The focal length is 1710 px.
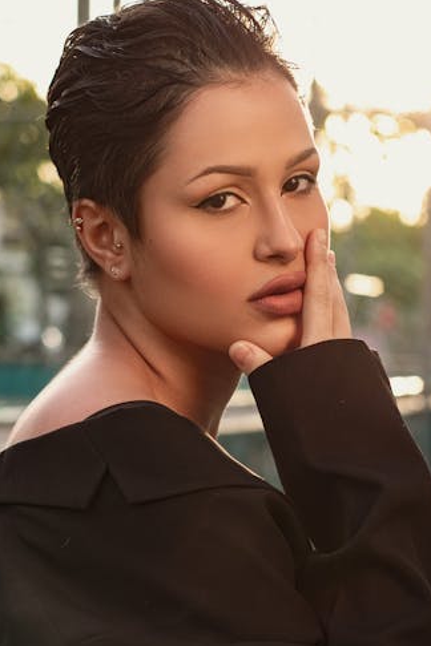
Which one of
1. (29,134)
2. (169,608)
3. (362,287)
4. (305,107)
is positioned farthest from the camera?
(362,287)

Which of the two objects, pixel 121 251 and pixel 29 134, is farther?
pixel 29 134

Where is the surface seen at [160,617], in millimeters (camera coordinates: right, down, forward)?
(-55, 291, 1684)

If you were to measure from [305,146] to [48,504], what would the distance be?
1.67 ft

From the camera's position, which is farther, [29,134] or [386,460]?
[29,134]

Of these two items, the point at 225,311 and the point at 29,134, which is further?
the point at 29,134

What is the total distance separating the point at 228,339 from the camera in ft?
6.36

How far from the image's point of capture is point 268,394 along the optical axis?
1902mm

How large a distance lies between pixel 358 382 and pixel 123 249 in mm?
308

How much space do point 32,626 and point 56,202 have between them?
7.42 meters

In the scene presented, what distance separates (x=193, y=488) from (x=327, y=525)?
0.63 feet

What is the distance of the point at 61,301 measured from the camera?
302 inches

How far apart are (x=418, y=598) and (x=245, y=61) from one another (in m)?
0.62

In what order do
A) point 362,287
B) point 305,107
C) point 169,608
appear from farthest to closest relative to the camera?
1. point 362,287
2. point 305,107
3. point 169,608

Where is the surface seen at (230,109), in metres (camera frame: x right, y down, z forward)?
(0.02, -0.23, 1.88)

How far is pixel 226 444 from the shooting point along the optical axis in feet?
28.8

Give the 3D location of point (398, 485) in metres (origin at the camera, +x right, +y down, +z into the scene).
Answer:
(0.19, 0.17, 1.81)

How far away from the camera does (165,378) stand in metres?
1.99

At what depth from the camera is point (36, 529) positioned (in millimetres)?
1756

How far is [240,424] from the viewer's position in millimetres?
9183

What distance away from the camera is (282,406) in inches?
74.3

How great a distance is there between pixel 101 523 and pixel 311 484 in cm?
25

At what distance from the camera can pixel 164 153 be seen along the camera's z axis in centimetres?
187
